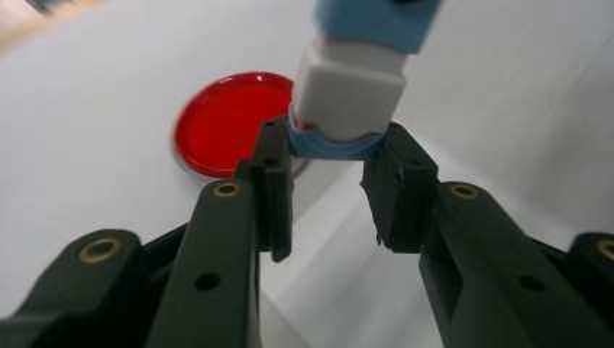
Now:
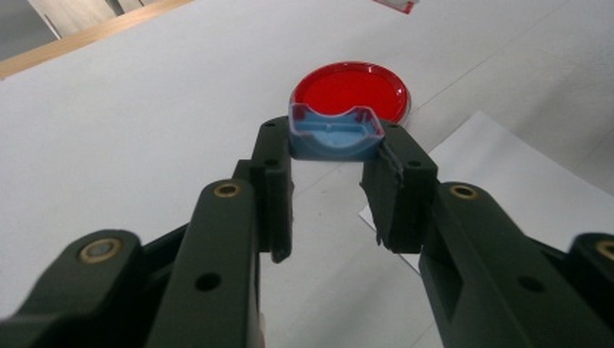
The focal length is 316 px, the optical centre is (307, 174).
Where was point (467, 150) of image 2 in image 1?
hidden
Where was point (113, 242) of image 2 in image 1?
on the gripper
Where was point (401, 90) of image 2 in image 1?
hidden
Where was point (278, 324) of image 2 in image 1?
out of view
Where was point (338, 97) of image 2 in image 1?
[229, 121]
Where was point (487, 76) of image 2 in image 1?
[409, 70]
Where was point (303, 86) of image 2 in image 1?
[188, 111]
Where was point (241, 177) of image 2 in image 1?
on the gripper
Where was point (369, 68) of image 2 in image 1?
[268, 79]
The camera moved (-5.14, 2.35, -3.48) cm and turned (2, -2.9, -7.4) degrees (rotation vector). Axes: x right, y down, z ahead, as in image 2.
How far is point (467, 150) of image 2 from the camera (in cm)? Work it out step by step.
Match in image 1: hidden, so can't triangulate
Estimated depth: about 18.9 cm
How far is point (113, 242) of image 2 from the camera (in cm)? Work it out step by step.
Match in image 1: it moves with the camera, so can't triangulate
Estimated depth: about 6.2 cm
